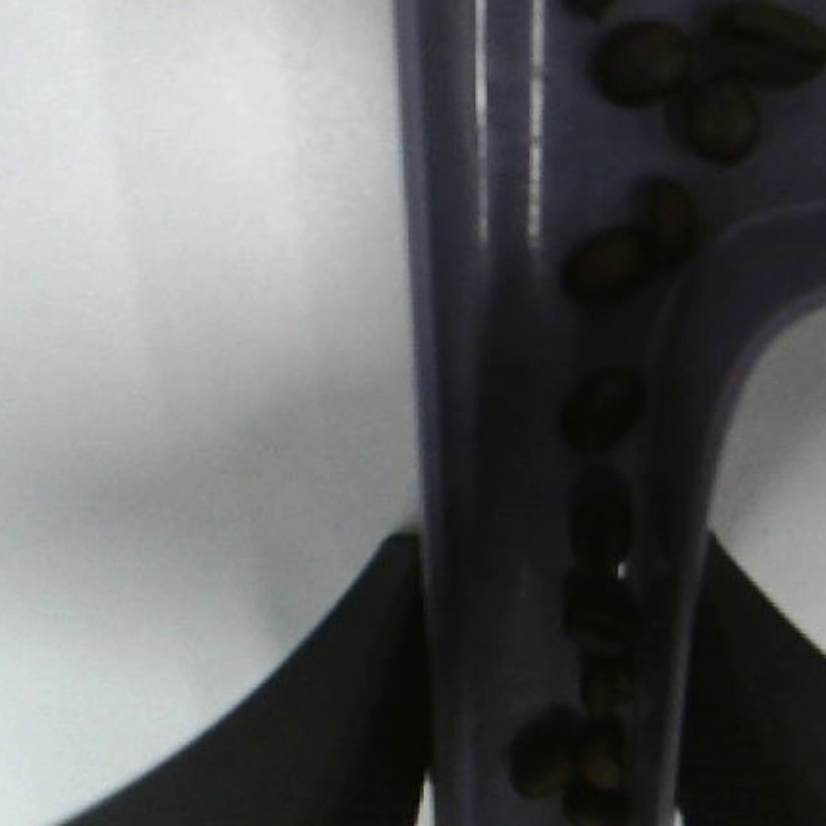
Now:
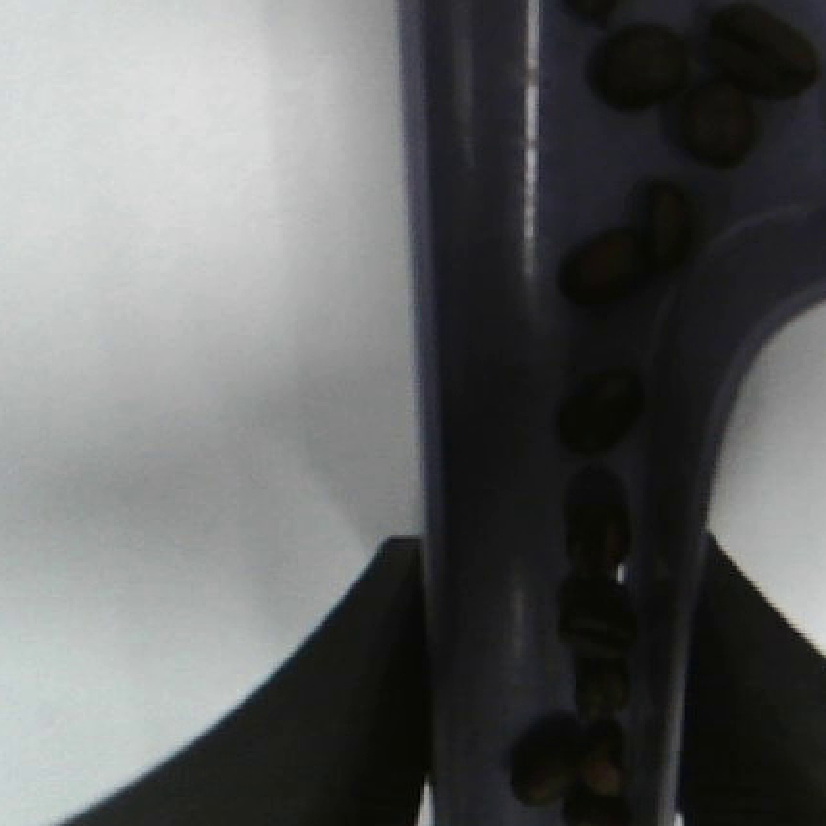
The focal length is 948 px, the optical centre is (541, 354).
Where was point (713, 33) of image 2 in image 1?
moved
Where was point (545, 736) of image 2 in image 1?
moved
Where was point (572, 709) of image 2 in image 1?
moved
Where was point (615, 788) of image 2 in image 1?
moved
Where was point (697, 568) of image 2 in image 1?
on the gripper
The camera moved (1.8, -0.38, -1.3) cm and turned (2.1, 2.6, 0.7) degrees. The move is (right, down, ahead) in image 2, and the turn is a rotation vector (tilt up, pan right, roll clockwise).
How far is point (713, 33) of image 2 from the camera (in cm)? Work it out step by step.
Same point in image 1: it moved, so can't triangulate
Estimated depth ≈ 10.6 cm
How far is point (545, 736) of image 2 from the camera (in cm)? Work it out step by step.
Same point in image 1: it moved, so can't triangulate
Estimated depth ≈ 12.8 cm
